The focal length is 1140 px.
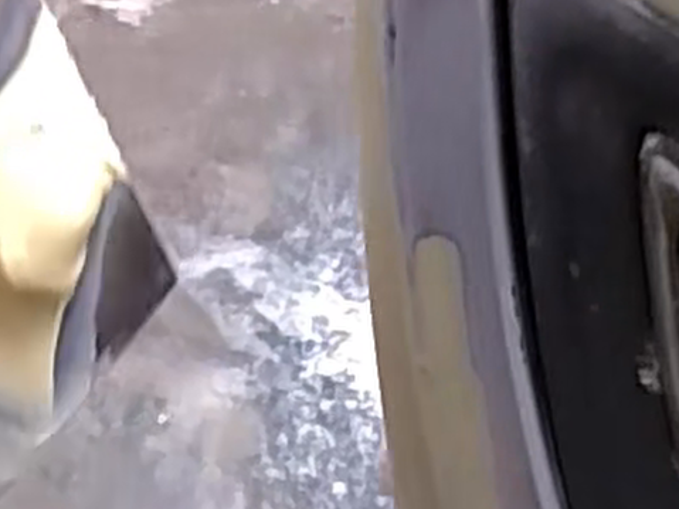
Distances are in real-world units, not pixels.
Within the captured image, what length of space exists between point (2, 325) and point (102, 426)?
2.518 ft

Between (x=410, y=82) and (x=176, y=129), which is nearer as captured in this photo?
(x=410, y=82)

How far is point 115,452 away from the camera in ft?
3.07

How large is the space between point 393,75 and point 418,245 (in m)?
0.04

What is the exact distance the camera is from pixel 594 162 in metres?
0.21

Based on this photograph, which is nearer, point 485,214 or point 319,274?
point 485,214

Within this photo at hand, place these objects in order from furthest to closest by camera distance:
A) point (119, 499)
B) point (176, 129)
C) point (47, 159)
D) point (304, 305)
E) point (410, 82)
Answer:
point (176, 129) > point (304, 305) > point (119, 499) > point (410, 82) > point (47, 159)

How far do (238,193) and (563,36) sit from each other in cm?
104.0

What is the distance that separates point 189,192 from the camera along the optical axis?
1.22m

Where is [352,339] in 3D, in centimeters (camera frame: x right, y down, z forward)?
(1.1, 7.8, 104.9)

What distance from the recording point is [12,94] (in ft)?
0.69

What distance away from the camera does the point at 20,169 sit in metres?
0.20

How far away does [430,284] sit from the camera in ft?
0.79

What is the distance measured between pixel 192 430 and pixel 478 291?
75.8cm

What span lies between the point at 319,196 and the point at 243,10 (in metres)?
0.48

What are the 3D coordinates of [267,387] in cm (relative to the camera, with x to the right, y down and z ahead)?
(-6.4, 11.8, 100.0)

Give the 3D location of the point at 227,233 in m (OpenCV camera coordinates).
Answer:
(-0.117, -0.022, 1.185)

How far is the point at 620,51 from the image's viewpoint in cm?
18.9

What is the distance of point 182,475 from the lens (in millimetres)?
924

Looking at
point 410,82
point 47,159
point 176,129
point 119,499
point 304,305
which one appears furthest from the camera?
point 176,129

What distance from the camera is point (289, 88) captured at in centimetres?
142.7

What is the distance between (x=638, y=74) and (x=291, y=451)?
30.86 inches
